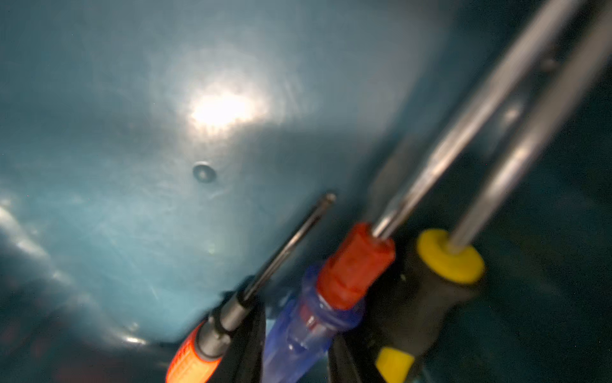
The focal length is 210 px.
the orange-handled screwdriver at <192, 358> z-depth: 92 millimeters
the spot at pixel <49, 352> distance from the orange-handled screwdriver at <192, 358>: 58 millimeters
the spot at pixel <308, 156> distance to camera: 63 millimeters
